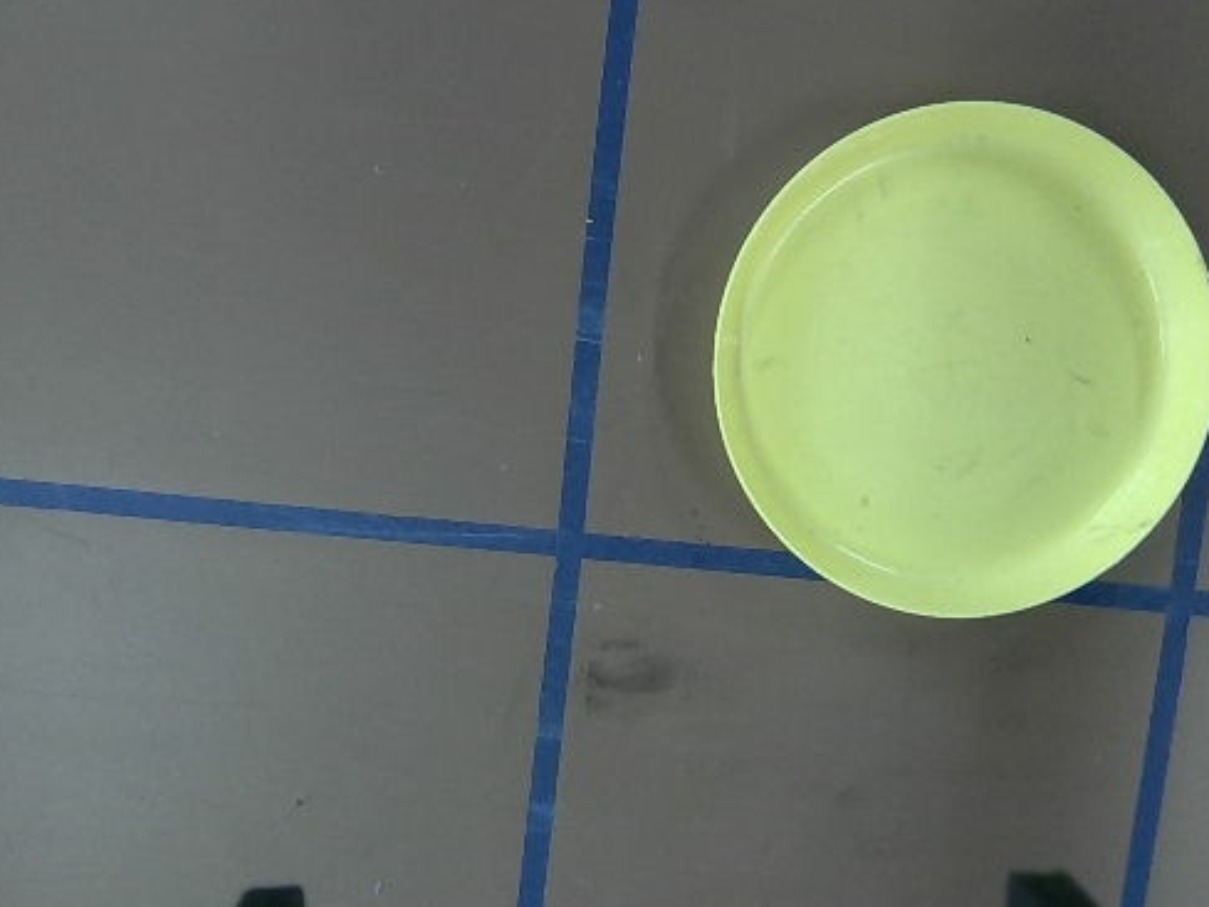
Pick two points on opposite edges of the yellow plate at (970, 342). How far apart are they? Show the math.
Real span ≈ 18.5 cm
Edge pixels: (966, 102), (966, 616)
Apparent span = 616 - 102 = 514 px
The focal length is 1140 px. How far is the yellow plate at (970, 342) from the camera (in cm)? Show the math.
Depth = focal length · real span / apparent span = 1140 · 18.5 / 514 = 41.0 cm
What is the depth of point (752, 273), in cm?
41.3
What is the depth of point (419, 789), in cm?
43.7
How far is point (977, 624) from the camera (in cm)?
43.7
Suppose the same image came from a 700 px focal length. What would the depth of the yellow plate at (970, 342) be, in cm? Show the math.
Depth = focal length · real span / apparent span = 700 · 18.5 / 514 = 25.2 cm
